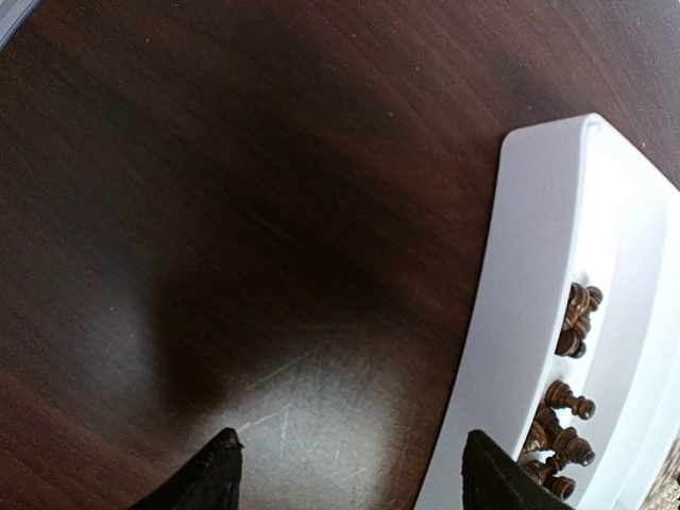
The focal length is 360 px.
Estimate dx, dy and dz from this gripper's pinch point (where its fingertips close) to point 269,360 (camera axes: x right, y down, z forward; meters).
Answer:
(-0.027, -0.022, 0.019)

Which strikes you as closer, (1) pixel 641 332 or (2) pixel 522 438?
(2) pixel 522 438

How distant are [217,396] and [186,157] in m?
0.076

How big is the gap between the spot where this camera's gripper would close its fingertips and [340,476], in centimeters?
4.9

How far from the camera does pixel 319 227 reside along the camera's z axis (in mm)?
112

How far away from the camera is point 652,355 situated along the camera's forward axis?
7.37 inches

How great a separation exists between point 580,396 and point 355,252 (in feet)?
0.452

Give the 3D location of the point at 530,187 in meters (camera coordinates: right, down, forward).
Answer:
(0.064, -0.028, 0.114)

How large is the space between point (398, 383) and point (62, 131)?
0.476ft

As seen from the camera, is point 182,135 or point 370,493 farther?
point 370,493

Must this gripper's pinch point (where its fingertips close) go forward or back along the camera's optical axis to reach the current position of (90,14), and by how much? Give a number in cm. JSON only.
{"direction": "back", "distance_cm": 1.9}

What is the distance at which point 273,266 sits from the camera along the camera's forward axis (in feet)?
0.356

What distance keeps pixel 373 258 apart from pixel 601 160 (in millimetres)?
119

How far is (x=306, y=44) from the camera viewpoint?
101 mm

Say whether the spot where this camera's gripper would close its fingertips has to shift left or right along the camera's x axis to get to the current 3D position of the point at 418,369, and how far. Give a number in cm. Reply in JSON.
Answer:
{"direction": "right", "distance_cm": 2.5}

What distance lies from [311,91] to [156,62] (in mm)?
50

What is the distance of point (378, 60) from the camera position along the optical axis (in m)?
0.110

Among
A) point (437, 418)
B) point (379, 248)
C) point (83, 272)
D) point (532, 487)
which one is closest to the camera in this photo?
point (532, 487)

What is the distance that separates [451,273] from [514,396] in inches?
2.02

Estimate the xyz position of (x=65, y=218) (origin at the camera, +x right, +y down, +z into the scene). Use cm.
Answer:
(-8.5, -1.4, 8.3)

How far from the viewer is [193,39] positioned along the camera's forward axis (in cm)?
8.9

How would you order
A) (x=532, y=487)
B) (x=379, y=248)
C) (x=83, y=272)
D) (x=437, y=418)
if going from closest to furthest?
(x=532, y=487) < (x=83, y=272) < (x=379, y=248) < (x=437, y=418)

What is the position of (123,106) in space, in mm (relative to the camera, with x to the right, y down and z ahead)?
(-67, -47, 85)

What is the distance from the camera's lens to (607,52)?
0.156m

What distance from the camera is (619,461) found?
0.195 meters

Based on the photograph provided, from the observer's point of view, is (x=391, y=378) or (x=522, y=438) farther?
(x=391, y=378)

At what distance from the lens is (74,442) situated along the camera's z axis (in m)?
0.091
